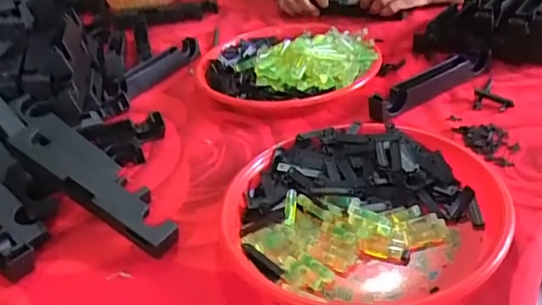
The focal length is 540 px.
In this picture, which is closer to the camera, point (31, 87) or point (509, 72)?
point (31, 87)

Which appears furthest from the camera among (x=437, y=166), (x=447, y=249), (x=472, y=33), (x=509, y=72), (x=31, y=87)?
(x=472, y=33)

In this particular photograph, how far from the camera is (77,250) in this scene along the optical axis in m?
0.515

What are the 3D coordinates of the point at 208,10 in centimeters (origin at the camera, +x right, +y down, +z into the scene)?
(-11.0, -25.1, 96.1)

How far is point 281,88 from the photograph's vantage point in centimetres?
69.2

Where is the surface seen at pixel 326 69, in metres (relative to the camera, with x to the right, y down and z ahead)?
(0.070, -0.105, 0.676)

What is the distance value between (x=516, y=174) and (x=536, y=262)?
0.114 metres

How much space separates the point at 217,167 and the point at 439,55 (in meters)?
0.371

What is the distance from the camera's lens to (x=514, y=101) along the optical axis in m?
0.645

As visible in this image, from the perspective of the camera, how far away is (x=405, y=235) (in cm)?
46.4

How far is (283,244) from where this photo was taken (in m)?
0.475

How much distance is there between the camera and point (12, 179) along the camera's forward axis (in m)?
0.551

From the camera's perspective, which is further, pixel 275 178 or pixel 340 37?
pixel 340 37

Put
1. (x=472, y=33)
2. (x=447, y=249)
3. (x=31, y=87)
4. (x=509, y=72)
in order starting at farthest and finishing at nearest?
(x=472, y=33) → (x=509, y=72) → (x=31, y=87) → (x=447, y=249)

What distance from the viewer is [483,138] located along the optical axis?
0.585m

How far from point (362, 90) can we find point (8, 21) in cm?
42.5

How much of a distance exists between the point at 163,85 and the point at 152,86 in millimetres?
16

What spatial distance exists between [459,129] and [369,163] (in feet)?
0.481

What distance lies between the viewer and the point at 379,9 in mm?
882

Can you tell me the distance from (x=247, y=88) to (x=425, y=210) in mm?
286

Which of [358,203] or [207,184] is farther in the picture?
[207,184]

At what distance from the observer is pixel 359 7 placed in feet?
2.897

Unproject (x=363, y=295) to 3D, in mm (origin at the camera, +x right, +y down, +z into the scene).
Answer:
(74, 114, 429)
